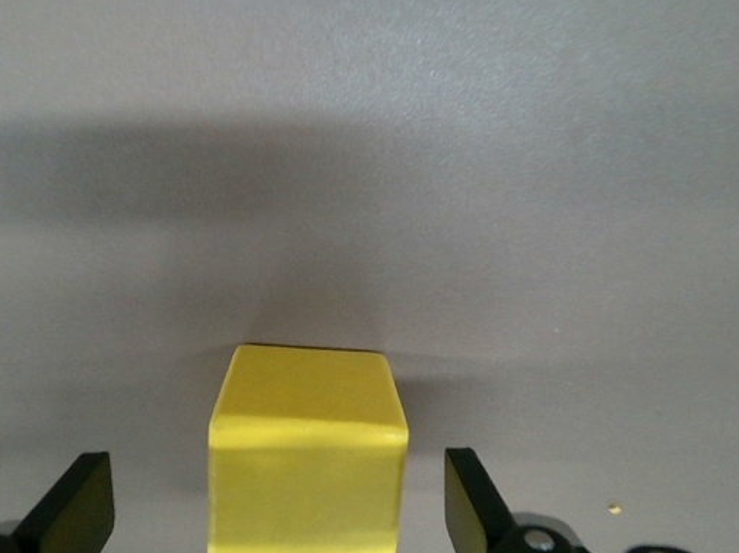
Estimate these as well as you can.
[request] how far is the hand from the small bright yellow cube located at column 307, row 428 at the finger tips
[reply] The gap is 28 millimeters.
